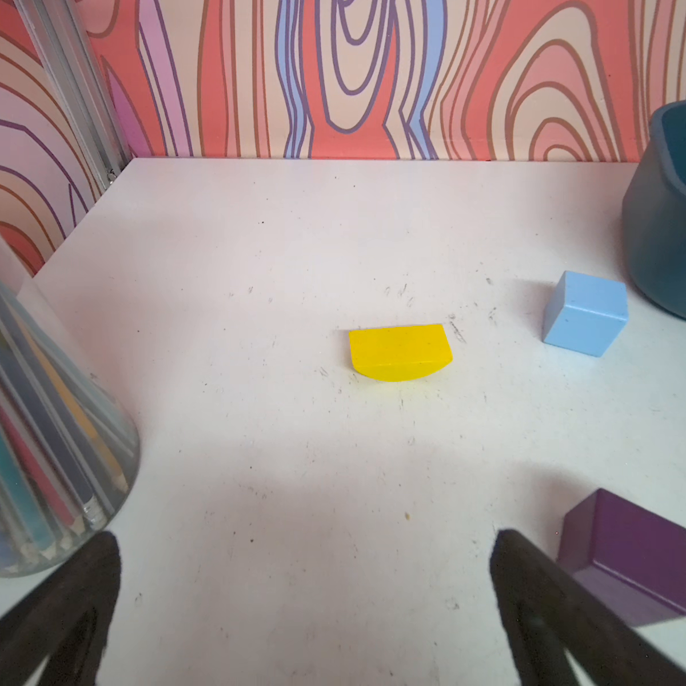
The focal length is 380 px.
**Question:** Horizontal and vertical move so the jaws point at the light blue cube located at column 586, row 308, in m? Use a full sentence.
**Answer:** The end effector points straight at the light blue cube located at column 586, row 308 after shifting 0.147 metres to the right and 0.010 metres up.

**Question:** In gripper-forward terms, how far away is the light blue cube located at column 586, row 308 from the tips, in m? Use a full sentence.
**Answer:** For the fingertips to be even with the light blue cube located at column 586, row 308, the arm must advance 0.123 metres.

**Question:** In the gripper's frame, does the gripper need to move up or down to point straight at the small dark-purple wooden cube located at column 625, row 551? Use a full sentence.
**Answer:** For pointing at the small dark-purple wooden cube located at column 625, row 551, the required vertical shift in the gripper frame is down.

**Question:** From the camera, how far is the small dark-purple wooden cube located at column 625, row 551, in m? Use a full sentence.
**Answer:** The range from the camera to the small dark-purple wooden cube located at column 625, row 551 is 0.133 metres.

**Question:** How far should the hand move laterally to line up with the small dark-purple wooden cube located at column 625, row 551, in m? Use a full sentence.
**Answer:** I need to move sideways to line up with the small dark-purple wooden cube located at column 625, row 551, and the move is 0.111 metres to the right.

